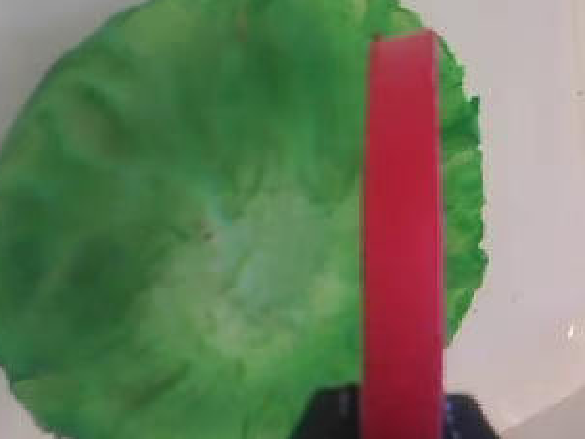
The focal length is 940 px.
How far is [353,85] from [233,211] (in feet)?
0.130

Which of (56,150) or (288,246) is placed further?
(288,246)

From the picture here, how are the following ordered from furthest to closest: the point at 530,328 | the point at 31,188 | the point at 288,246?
the point at 530,328 → the point at 288,246 → the point at 31,188

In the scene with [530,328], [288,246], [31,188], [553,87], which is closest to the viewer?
[31,188]

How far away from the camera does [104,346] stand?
202 mm

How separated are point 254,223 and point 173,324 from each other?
28 mm

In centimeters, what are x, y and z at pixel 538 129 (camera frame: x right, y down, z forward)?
(7.1, -2.6, 26.5)

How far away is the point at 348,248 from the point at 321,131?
0.030 meters

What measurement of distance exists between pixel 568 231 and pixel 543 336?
0.113 feet

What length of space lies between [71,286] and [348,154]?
0.067 metres

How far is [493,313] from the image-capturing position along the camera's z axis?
0.906ft

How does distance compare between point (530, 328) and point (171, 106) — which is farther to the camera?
point (530, 328)

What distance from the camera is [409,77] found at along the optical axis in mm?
105

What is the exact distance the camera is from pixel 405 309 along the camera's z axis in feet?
0.308

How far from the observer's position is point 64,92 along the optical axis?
0.612ft

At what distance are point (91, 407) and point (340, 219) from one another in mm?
68

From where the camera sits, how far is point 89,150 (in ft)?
0.627

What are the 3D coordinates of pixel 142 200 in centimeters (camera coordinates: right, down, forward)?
(-3.1, -0.4, 19.9)

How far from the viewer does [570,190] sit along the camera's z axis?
0.909 ft

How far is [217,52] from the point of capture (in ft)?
0.647

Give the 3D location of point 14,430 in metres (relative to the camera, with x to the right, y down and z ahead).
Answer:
(-0.062, 0.048, 0.222)

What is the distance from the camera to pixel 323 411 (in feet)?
0.360

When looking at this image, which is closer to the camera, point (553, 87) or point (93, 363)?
point (93, 363)
